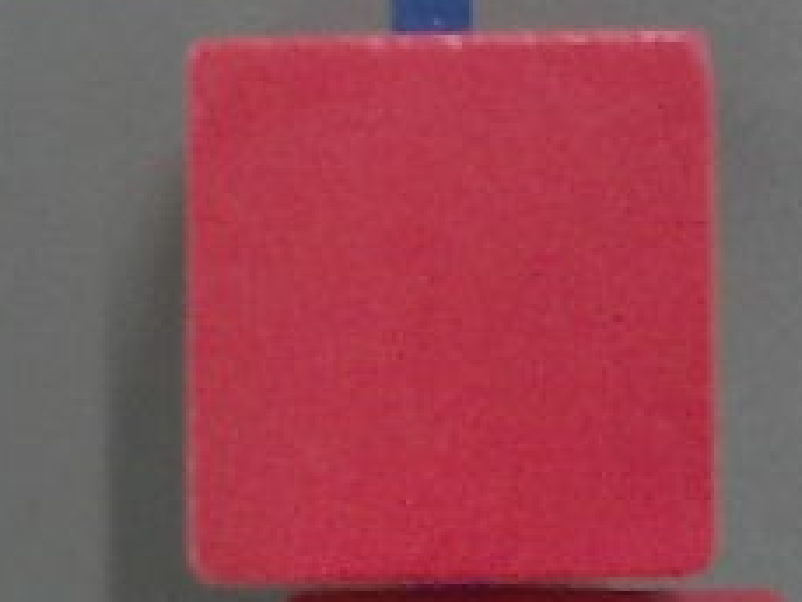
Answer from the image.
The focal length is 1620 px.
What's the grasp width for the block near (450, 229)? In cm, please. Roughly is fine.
About 5 cm.

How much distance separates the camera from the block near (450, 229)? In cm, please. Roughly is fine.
About 15 cm.

